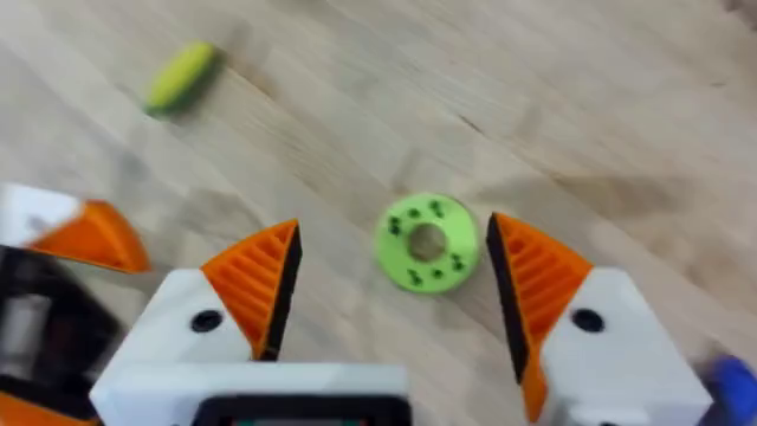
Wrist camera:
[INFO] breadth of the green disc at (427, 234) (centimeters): 8.9
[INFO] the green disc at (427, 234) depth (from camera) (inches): 15.4
